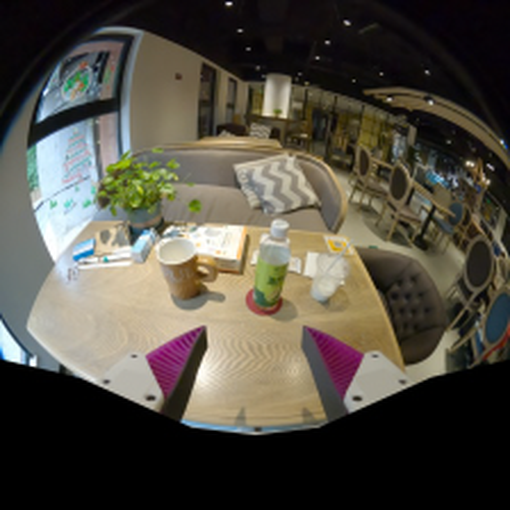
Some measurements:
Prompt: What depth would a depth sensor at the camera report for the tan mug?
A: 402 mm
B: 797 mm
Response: A: 402 mm

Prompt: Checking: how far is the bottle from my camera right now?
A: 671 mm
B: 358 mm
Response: B: 358 mm

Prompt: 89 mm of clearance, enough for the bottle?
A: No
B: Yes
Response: B: Yes

